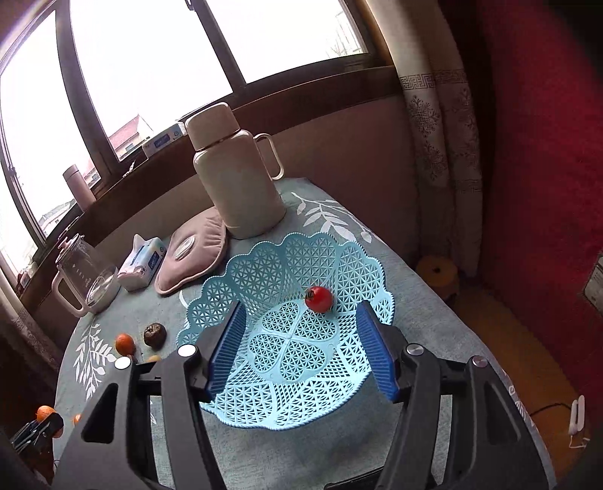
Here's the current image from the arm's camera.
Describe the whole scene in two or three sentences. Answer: A table covered with a grey-blue, leaf-patterned cloth stands by a window, with black gripper fingers with blue pads reaching over it. A light blue openwork basket sits in the middle, and around it are a pale jug, a clear pitcher, a pack of tissues, a pinkish cushion-like item and a few small round items. A patterned curtain and a red surface are on the right.
Quick one: depth of the blue basket at [339, 400], in m? Answer: 0.127 metres.
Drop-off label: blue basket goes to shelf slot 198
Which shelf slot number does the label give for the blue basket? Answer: Slot 198
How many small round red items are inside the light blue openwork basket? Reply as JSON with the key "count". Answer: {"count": 1}
Grasp planning: width of the small red tomato at [319, 299], in m? Answer: 0.032 metres.
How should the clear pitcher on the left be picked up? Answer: By its handle, gently and upright.
